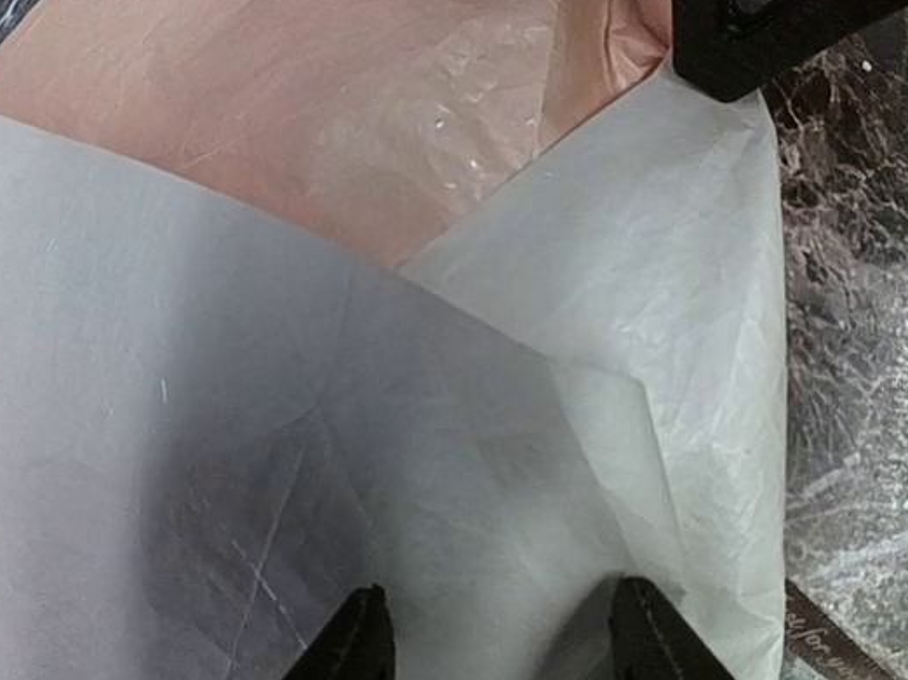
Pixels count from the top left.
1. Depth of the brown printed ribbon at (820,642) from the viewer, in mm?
88 mm
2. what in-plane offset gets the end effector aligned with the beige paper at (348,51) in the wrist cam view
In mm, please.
39 mm to the left and 87 mm up
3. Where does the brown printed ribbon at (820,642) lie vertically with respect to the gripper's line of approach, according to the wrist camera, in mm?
9 mm down
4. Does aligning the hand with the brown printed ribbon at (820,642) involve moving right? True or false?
true
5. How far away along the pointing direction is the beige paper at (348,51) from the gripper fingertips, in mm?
93 mm
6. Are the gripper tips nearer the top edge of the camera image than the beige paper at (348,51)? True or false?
false
